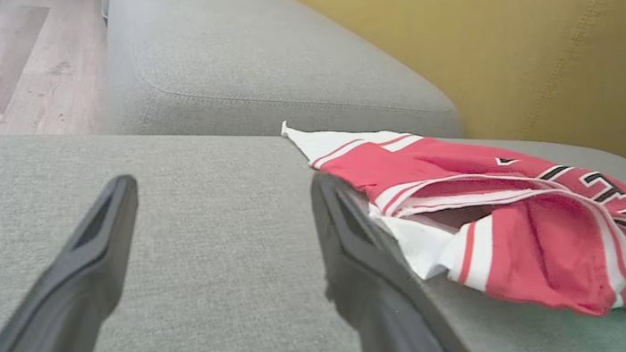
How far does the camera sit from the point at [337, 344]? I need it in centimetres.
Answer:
21.8
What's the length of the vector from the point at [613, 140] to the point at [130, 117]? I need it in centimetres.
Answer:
78.3
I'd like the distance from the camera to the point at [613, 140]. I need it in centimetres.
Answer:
82.2
